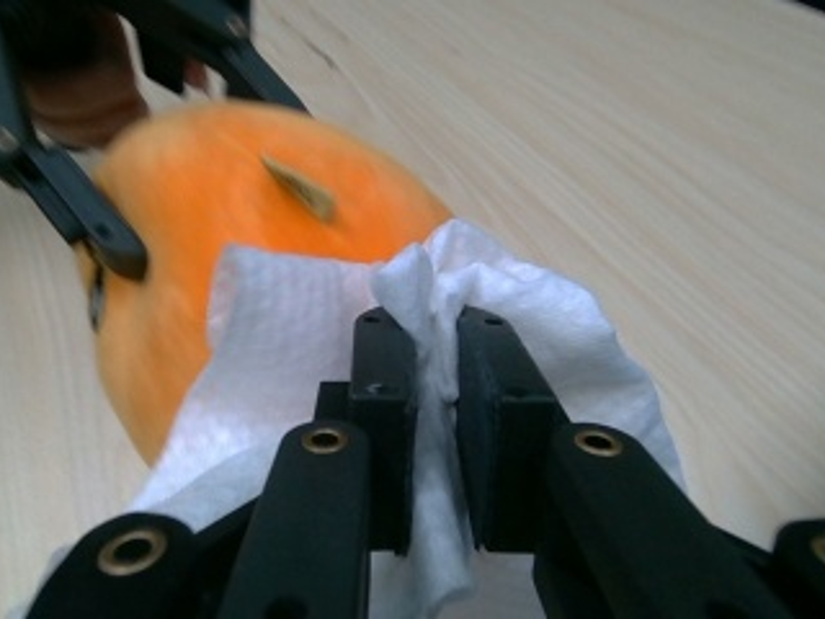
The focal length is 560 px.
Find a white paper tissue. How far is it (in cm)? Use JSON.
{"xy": [290, 300], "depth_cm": 10.5}
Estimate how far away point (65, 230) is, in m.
0.144
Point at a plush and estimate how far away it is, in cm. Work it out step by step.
Position in the image: (220, 174)
Edge pixels: (96, 330), (340, 131)
Span in pixels = sqrt((340 - 96)^2 + (330 - 131)^2) = 315 px
Actual span: about 8.6 cm
Depth = focal length * actual span / span in pixels = 560 * 8.6 / 315 = 15.3 cm
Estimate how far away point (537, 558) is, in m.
0.073
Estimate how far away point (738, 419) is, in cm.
20.8
